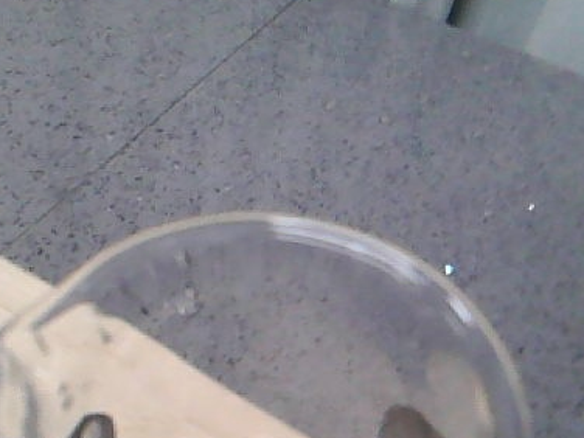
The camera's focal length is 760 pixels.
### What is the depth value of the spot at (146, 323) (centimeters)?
13.7 cm

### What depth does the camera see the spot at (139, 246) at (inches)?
4.6 in

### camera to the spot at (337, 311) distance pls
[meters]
0.126 m

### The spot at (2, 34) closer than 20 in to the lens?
Yep

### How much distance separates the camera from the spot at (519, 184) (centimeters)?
38.5 cm

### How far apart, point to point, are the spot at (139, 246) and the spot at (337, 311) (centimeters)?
3.5 cm

